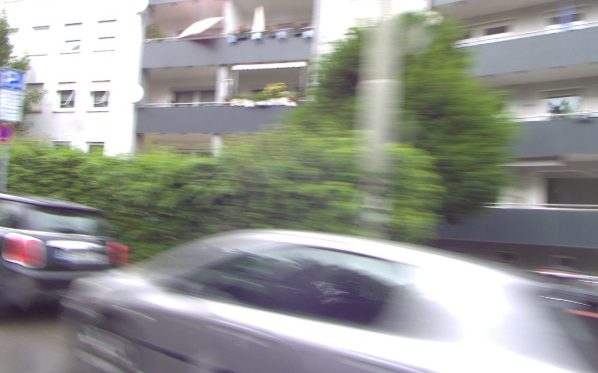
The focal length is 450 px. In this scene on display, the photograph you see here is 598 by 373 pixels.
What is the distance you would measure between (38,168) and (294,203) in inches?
326

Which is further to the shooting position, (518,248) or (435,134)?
(518,248)

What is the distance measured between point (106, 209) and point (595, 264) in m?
14.8

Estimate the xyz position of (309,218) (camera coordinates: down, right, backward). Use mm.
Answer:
(523, 181, -7475)

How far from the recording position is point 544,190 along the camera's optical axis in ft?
51.4

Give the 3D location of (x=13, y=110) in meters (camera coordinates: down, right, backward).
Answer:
(-1.53, -5.99, -9.50)

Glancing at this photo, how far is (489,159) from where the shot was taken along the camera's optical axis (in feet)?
31.6

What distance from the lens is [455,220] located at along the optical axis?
36.0 ft

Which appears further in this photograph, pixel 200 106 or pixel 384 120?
pixel 200 106

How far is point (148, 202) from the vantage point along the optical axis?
31.3 ft

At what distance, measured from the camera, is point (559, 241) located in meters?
13.9

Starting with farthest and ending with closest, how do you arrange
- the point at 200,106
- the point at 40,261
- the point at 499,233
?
the point at 200,106, the point at 499,233, the point at 40,261

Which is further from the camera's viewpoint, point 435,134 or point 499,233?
point 499,233

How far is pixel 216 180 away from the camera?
8814 mm

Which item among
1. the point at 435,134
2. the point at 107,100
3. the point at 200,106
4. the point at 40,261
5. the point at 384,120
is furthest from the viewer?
the point at 107,100

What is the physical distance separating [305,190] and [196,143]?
13997 mm

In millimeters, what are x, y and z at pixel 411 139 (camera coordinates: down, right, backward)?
(-954, 2367, -9587)

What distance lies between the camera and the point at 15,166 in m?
12.6

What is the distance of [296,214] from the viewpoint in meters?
7.66

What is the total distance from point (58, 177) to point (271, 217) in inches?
255

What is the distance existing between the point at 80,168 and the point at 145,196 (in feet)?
7.36

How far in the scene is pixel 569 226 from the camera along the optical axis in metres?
13.8

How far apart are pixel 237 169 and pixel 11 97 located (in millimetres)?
5145
